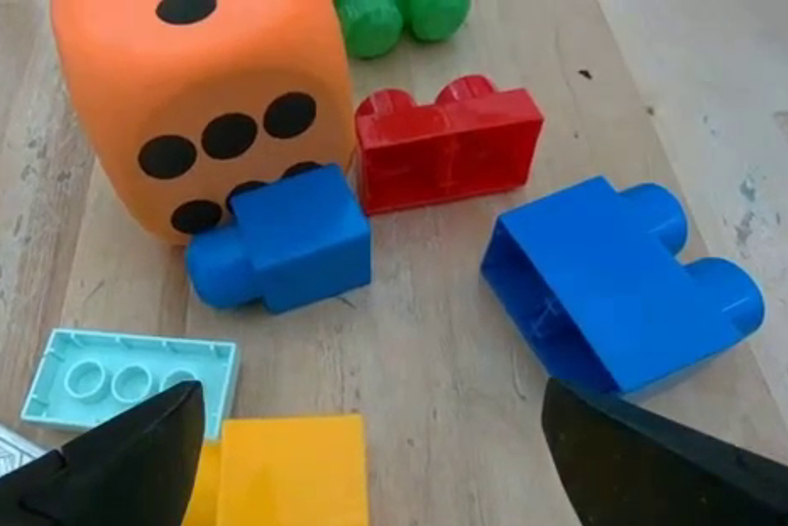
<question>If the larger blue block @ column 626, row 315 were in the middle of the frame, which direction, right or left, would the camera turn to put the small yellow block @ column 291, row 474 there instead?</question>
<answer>left</answer>
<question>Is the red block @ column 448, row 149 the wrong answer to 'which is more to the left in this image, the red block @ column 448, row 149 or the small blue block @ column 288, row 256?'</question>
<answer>yes</answer>
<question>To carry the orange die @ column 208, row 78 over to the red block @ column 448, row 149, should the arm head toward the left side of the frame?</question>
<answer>no</answer>
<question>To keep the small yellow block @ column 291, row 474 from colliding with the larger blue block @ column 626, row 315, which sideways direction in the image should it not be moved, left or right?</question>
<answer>right</answer>
